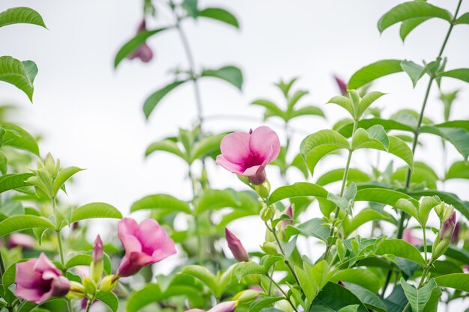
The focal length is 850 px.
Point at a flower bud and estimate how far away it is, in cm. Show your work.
Pixel: (97, 260)
Edges: (96, 282), (99, 236)
Apparent span = sqrt((99 - 96)**2 + (282 - 236)**2) = 46 px
True span ~ 4.4 cm
Depth = focal length * true span / apparent span = 850 * 4.4 / 46 = 81.3 cm
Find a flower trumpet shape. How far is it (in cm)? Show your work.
Pixel: (249, 153)
Edges: (218, 164), (279, 141)
Apparent span = sqrt((279 - 218)**2 + (164 - 141)**2) = 65 px
True span ~ 6.8 cm
Depth = focal length * true span / apparent span = 850 * 6.8 / 65 = 88.9 cm
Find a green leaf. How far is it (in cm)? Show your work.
Pixel: (297, 191)
Edges: (270, 194), (324, 188)
Apparent span = sqrt((324 - 270)**2 + (194 - 188)**2) = 54 px
True span ~ 5.7 cm
Depth = focal length * true span / apparent span = 850 * 5.7 / 54 = 89.7 cm
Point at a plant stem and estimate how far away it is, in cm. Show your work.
Pixel: (341, 194)
Edges: (326, 259), (356, 120)
Apparent span = sqrt((356 - 326)**2 + (259 - 120)**2) = 142 px
True span ~ 14.6 cm
Depth = focal length * true span / apparent span = 850 * 14.6 / 142 = 87.4 cm
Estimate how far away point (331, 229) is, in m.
0.895
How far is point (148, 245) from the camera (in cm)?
82.5
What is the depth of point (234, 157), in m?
0.884
